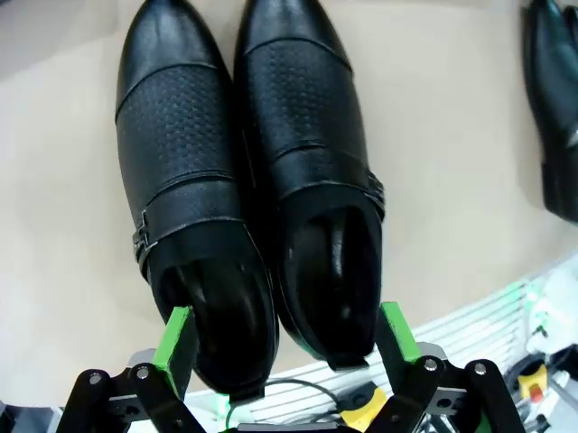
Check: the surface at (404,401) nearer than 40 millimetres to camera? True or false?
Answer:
False
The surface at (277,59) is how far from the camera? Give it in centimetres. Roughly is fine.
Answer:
18 centimetres
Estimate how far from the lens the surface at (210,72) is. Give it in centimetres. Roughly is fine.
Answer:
18 centimetres
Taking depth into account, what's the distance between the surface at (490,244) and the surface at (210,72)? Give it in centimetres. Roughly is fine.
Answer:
32 centimetres
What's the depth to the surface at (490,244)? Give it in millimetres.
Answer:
314 millimetres
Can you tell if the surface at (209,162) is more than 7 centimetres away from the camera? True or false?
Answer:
True
